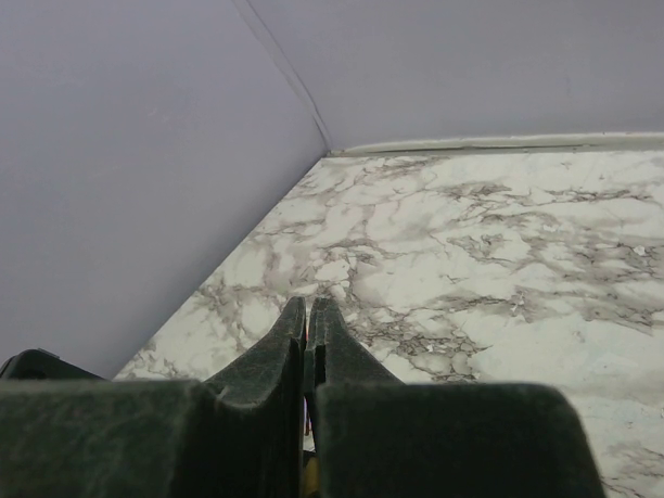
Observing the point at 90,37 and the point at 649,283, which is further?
the point at 90,37

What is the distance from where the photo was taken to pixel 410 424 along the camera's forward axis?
0.032 meters

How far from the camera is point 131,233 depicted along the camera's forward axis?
681 millimetres

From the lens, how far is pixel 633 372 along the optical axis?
308mm

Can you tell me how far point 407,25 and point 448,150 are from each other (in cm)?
19.1

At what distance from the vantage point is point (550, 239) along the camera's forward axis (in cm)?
43.4

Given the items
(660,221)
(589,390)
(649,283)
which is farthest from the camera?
(660,221)

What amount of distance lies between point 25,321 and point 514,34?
754mm

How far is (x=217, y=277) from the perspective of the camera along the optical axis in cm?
73.0

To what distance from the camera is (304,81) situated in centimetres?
80.6

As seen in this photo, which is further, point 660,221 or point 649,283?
point 660,221

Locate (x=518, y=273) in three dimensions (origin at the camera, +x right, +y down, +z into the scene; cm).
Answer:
(18.5, 2.5, 42.2)

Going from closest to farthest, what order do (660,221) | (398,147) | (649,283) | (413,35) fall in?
(649,283)
(660,221)
(413,35)
(398,147)

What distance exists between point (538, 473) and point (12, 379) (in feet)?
0.568

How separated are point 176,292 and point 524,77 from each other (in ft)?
2.048

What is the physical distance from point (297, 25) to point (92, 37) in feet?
1.017

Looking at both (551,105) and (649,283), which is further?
(551,105)

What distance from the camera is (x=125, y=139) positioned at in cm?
65.5

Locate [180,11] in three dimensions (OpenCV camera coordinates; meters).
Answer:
(-0.241, -0.378, 0.677)

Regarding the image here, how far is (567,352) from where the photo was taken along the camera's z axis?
343 mm

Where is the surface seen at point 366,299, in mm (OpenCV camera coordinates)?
(40, 60, 505)

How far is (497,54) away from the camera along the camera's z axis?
53.0cm

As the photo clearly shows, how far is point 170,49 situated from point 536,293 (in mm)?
638
